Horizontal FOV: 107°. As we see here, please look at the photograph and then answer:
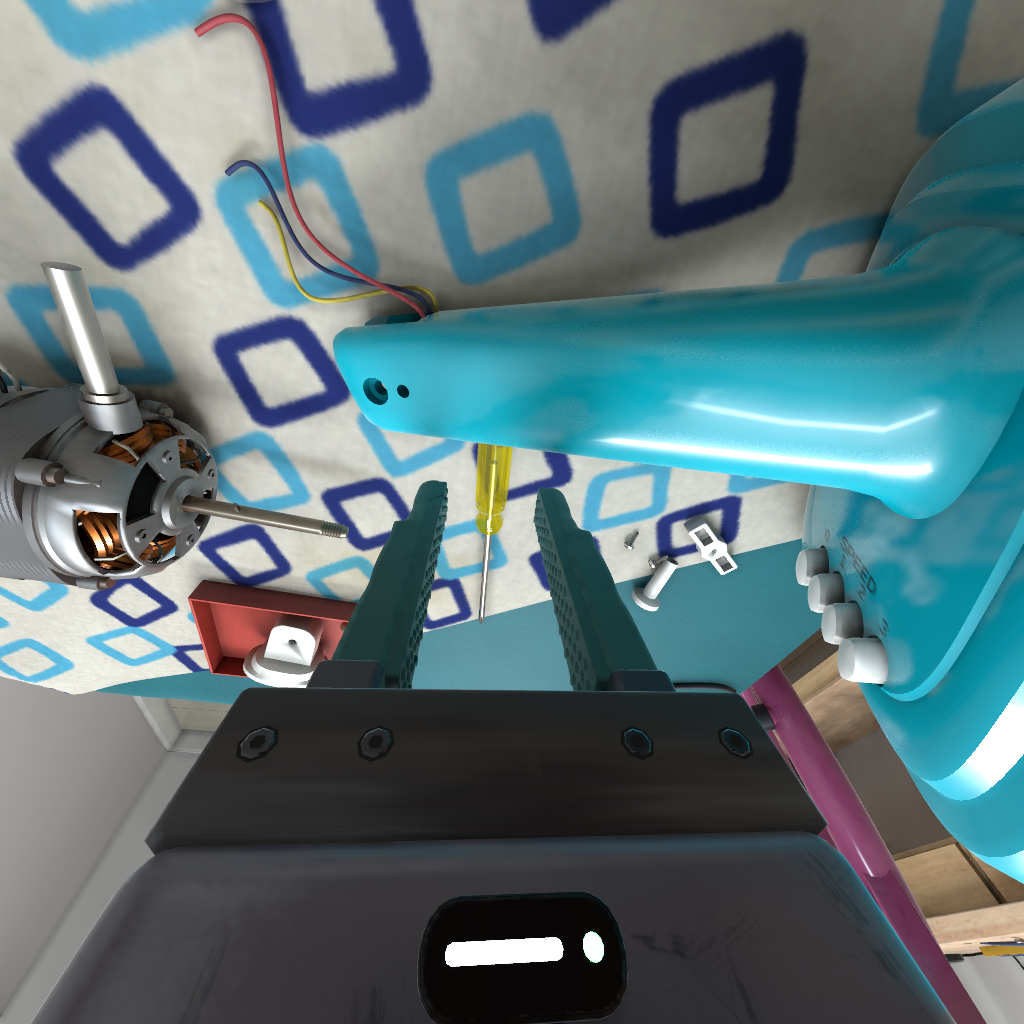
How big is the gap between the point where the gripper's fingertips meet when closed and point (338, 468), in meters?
0.114

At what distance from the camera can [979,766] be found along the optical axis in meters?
0.120

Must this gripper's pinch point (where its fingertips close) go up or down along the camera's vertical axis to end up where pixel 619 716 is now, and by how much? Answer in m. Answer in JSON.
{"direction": "down", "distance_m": 0.036}

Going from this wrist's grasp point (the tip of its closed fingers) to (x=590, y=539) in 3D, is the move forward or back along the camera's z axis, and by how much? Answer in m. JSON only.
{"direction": "back", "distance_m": 0.040}

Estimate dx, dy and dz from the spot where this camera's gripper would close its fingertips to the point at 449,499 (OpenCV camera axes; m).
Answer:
(-0.031, -0.003, 0.076)

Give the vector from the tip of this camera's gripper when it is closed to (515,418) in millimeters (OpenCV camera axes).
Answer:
(10, -31, -24)

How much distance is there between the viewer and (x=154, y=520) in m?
0.173

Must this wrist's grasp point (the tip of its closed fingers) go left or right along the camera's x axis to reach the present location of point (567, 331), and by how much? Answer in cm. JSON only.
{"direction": "right", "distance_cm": 2.7}

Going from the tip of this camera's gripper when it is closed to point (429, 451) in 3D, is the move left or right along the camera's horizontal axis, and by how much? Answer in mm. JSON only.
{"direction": "left", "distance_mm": 40}

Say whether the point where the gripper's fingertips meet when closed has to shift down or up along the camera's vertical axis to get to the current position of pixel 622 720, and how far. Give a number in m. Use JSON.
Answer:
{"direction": "down", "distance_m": 0.037}

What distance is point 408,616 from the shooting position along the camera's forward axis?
88mm

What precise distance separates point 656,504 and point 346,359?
200 millimetres

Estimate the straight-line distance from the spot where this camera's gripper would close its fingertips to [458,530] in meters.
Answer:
0.097

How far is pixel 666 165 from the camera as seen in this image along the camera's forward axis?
0.151m

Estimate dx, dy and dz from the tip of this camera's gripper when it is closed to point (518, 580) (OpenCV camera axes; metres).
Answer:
(0.014, 0.058, 0.124)

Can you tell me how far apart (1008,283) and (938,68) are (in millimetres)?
123

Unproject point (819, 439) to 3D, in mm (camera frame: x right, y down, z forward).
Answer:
(95, -22, 117)

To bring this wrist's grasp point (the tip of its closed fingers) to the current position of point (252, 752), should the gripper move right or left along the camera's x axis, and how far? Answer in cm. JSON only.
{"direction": "left", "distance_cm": 2.4}

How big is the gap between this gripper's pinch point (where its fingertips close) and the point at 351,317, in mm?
111

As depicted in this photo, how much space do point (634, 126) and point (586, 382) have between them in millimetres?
106
